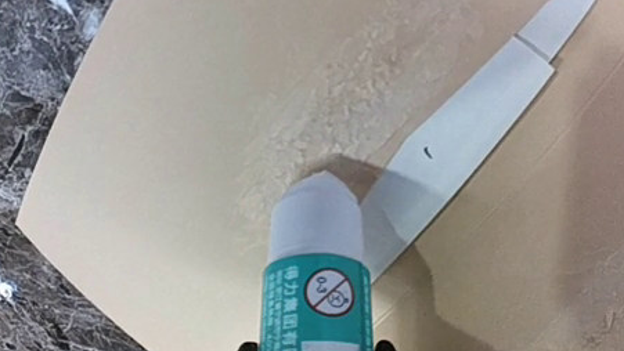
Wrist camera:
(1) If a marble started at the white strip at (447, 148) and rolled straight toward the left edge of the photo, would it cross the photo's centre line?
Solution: yes
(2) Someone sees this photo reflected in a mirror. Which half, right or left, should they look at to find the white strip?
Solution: left
